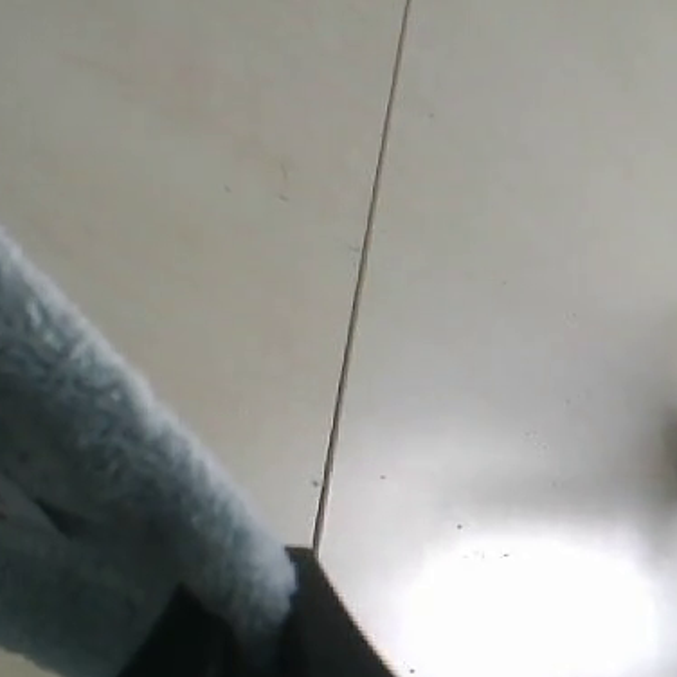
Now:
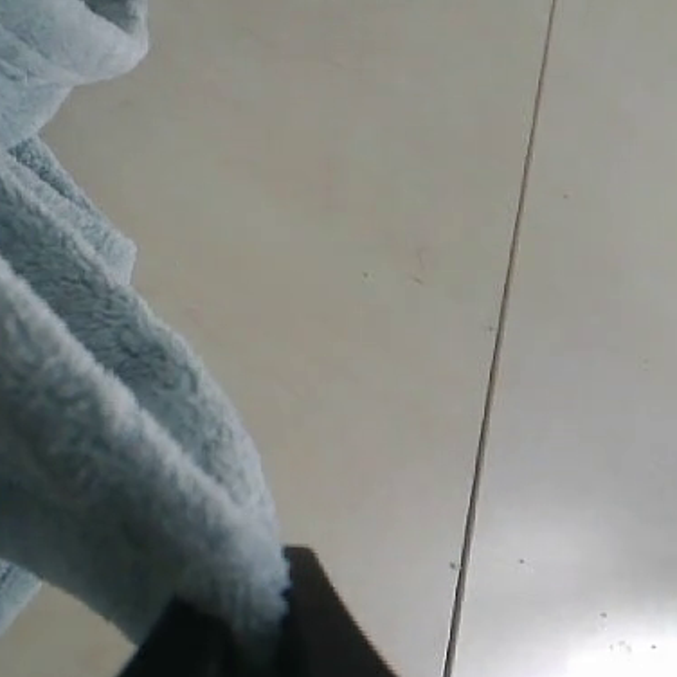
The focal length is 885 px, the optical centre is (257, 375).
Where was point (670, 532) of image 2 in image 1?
[524, 447]
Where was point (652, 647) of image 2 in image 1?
[505, 555]
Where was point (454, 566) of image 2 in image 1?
[317, 483]
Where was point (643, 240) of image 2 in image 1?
[506, 163]
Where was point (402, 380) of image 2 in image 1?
[264, 300]
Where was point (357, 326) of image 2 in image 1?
[217, 244]
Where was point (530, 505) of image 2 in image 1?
[391, 423]
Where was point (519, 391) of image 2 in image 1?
[382, 312]
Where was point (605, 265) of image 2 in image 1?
[469, 187]
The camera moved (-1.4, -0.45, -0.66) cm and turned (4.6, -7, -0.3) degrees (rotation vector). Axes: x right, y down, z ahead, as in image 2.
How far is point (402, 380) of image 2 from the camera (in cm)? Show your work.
Match in image 1: (264, 300)
Lens distortion: small
Corrected for the turn = (264, 300) rotated by (-4.6, 7, 0.3) degrees = (373, 371)
Shift in x = 373 - 402 = -29 px
Pixels from centre = 373 - 257 = 116 px
Depth = (focal length · move right - pixels from centre · move ahead) / shift = (885 · (-1.4) - 116 · (-0.66)) / (-29) = (-1239 - (-76.56)) / (-29) = -1162.44 / (-29) = 40.1 cm
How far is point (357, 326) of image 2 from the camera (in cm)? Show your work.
Match in image 1: (217, 244)
Lens distortion: small
Corrected for the turn = (217, 244) rotated by (-4.6, 7, 0.3) degrees = (326, 316)
Shift in x = 326 - 357 = -31 px
Pixels from centre = 326 - 257 = 69 px
Depth = (focal length · move right - pixels from centre · move ahead) / shift = (885 · (-1.4) - 69 · (-0.66)) / (-31) = (-1239 - (-45.54)) / (-31) = -1193.46 / (-31) = 38.5 cm
